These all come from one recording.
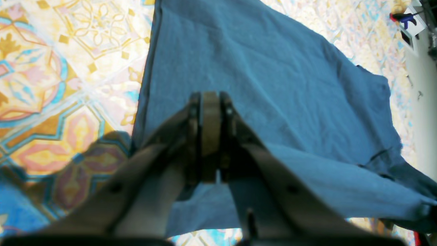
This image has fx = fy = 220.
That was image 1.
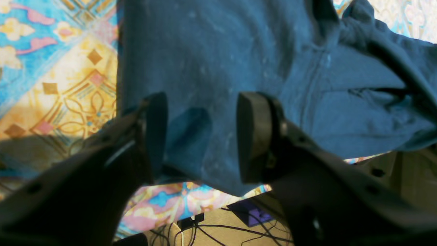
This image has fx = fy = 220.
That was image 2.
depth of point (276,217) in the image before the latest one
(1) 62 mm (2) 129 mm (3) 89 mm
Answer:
(1)
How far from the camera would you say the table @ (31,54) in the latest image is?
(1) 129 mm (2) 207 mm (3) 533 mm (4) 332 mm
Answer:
(1)
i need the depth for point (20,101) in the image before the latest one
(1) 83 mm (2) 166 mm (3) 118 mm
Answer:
(2)
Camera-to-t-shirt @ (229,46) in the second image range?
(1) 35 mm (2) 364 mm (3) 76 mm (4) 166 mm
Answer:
(4)
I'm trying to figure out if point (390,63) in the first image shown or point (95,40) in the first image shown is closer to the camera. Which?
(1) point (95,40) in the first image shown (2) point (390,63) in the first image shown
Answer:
(1)
